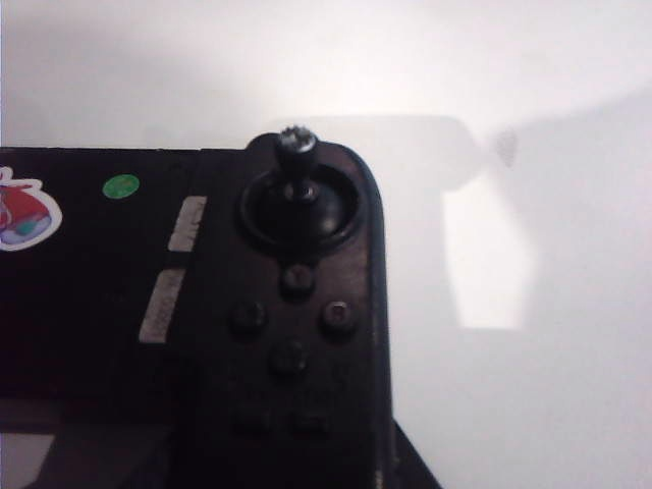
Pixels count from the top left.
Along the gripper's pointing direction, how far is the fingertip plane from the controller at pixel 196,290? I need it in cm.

1.2 centimetres

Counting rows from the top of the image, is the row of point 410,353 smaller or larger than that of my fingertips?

smaller

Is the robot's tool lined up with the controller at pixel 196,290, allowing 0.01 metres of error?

no

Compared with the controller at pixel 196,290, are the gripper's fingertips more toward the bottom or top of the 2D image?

bottom

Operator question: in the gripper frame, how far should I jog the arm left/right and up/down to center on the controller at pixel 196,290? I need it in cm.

1.9 centimetres to the left, then 2.4 centimetres up

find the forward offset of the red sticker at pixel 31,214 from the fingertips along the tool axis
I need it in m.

0.045 metres

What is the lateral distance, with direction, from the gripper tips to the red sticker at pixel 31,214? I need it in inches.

2.8 inches to the left

